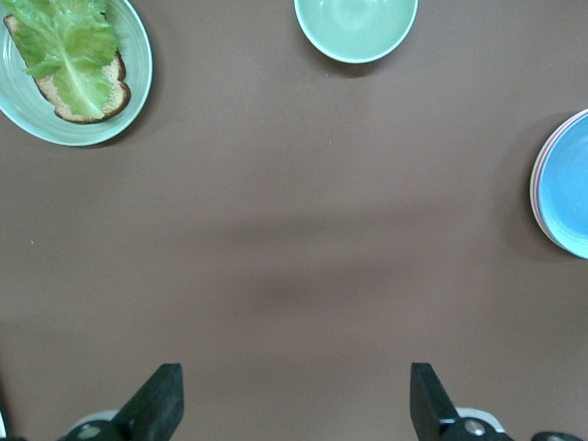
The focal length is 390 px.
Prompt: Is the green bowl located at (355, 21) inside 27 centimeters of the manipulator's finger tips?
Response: No

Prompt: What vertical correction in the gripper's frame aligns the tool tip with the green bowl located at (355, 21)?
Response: Up by 27.8 centimeters

